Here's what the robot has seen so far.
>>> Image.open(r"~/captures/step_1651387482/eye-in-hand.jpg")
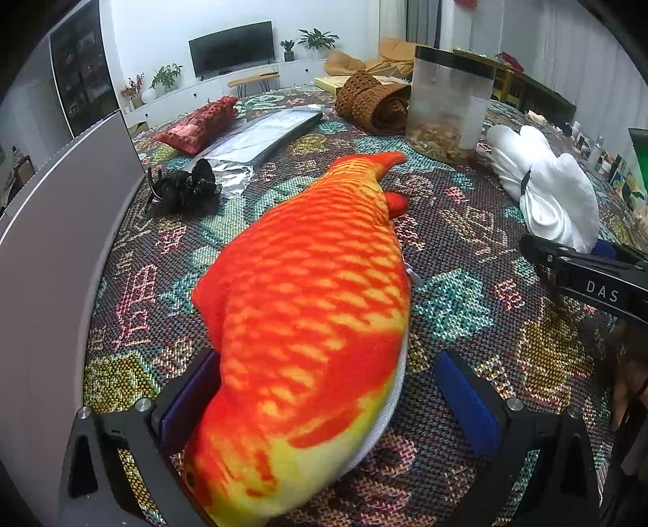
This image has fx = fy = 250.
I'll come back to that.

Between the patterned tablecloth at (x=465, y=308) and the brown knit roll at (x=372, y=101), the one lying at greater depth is the brown knit roll.
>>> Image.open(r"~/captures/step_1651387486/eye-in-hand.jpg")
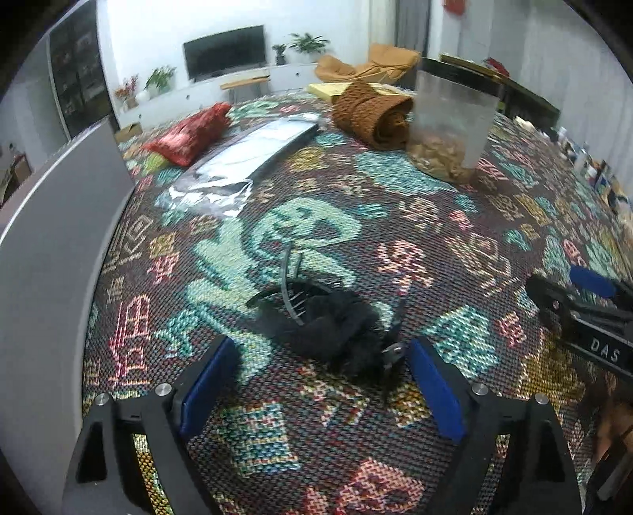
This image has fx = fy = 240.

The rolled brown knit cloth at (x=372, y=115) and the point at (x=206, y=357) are 24.5 centimetres apart.
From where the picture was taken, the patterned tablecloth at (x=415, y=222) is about 16.2 centimetres away.
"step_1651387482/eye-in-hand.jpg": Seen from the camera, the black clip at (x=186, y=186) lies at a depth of 15.5 centimetres.
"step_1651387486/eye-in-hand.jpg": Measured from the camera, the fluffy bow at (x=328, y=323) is 10.2 centimetres away.
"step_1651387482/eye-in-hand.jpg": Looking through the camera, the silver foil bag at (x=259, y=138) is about 22.3 centimetres away.
